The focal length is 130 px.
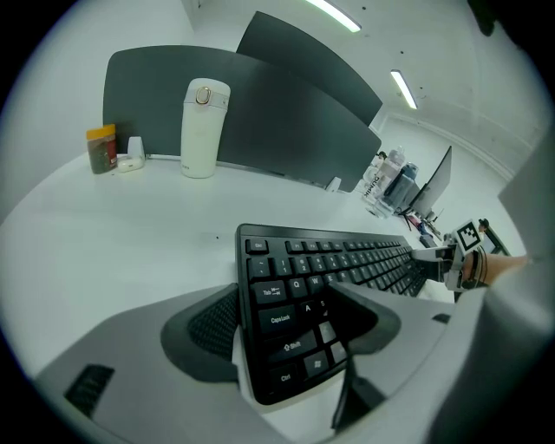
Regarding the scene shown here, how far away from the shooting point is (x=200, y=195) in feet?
0.627

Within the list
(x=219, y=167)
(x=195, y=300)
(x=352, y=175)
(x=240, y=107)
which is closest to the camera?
(x=195, y=300)

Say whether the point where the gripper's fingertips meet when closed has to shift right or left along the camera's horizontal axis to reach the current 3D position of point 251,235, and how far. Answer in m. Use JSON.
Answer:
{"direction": "left", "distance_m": 0.032}

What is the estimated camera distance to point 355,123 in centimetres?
30.1

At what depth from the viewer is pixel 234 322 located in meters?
0.091

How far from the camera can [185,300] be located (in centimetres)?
6.6

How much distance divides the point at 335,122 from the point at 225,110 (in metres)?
0.279

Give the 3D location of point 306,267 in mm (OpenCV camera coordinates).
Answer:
(24, 41, 109)

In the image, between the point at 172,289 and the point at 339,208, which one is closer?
the point at 172,289

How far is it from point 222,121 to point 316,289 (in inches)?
11.17

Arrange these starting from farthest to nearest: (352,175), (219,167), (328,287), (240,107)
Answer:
(352,175) > (219,167) > (240,107) > (328,287)

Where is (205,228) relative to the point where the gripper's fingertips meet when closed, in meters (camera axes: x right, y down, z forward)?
(-0.098, -0.044, 0.037)

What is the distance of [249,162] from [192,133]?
6.20 inches

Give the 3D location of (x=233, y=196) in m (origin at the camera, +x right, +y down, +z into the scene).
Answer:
(-0.080, -0.043, 0.220)

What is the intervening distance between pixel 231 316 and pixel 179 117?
1.127 ft

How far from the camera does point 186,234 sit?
129 mm

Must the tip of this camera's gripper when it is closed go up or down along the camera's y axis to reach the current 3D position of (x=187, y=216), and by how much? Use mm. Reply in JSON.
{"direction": "up", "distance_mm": 59}

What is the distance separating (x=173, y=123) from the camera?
187mm

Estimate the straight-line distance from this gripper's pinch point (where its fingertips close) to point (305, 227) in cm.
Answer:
12.7

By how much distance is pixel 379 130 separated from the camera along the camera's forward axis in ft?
9.544

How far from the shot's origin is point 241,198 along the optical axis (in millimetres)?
226

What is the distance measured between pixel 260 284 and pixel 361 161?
20.06 inches

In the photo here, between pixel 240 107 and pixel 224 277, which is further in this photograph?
pixel 240 107

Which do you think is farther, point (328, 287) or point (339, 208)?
point (339, 208)

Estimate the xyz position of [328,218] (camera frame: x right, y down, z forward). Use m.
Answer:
(0.110, -0.006, 0.284)

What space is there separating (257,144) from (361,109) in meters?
0.504

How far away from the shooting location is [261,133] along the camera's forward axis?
269mm
